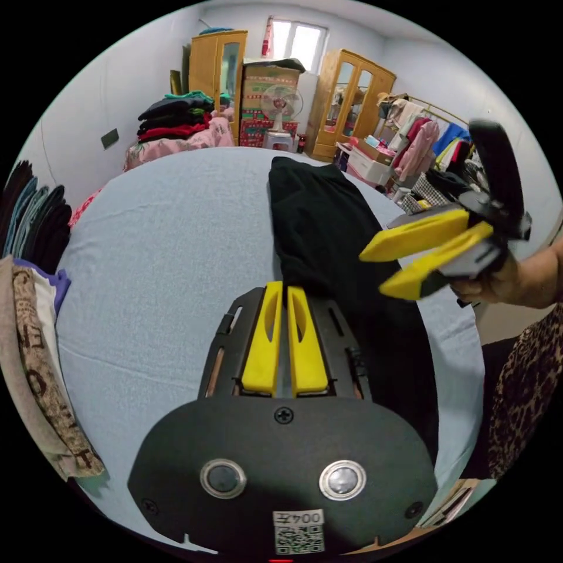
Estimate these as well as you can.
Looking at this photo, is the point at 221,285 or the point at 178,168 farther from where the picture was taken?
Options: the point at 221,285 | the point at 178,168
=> the point at 178,168
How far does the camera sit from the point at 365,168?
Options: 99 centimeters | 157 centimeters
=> 157 centimeters
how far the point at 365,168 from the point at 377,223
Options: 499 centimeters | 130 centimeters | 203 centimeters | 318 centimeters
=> 203 centimeters
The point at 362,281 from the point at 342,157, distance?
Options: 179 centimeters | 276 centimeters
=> 276 centimeters
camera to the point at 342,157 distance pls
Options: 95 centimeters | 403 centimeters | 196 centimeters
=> 196 centimeters
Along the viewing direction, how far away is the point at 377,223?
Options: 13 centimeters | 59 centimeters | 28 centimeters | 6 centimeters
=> 28 centimeters
